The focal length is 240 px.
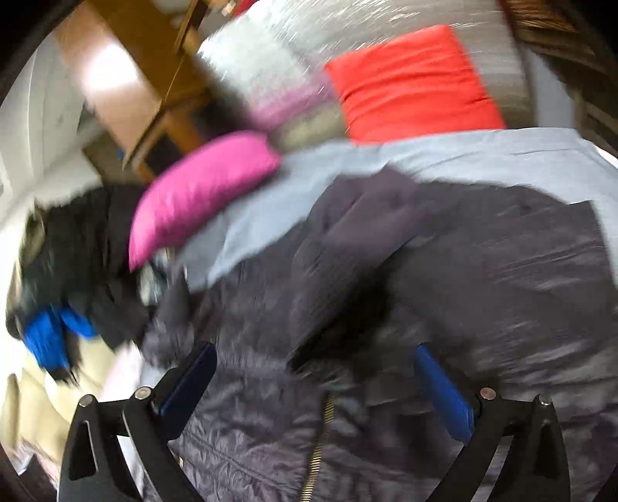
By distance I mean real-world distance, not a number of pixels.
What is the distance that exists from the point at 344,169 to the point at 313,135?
1.581 feet

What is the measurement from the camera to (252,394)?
0.202m

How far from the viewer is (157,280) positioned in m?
0.538

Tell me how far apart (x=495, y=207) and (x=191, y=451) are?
1.361ft

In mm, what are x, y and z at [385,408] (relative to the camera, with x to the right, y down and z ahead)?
(50, 94, 138)

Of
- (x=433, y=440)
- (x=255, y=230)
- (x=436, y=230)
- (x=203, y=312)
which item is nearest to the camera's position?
(x=433, y=440)

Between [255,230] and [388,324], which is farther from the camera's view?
[255,230]

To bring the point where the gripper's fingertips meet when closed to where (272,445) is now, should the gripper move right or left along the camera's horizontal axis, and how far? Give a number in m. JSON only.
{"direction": "left", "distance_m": 0.034}

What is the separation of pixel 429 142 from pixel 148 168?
100.4 cm

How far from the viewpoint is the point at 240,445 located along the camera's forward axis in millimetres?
167

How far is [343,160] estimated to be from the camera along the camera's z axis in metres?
0.402

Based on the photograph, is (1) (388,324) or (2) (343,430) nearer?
(2) (343,430)

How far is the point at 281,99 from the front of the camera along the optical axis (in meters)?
0.644

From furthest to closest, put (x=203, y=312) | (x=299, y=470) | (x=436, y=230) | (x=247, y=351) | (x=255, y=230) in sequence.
(x=255, y=230) > (x=203, y=312) > (x=247, y=351) > (x=436, y=230) > (x=299, y=470)

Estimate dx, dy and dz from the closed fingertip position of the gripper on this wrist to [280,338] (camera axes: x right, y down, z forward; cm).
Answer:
(-3.3, 3.1, 10.3)

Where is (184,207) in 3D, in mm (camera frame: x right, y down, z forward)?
(-241, -120, 387)

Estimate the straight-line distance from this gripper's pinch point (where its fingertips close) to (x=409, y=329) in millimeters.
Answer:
74

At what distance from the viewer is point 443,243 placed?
7.65 inches

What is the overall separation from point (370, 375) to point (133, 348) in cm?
60.7

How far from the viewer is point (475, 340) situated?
0.125 metres

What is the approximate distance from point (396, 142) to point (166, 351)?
52.5cm

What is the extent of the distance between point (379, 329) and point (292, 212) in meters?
0.268

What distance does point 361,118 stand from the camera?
1.556 ft

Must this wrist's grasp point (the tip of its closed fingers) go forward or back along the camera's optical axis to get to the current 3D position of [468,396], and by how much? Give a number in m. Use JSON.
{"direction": "back", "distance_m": 0.069}

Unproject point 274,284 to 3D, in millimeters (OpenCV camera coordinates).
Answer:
(-49, 15, 300)

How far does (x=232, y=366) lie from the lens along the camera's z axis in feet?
0.786

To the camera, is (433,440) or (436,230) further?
(436,230)
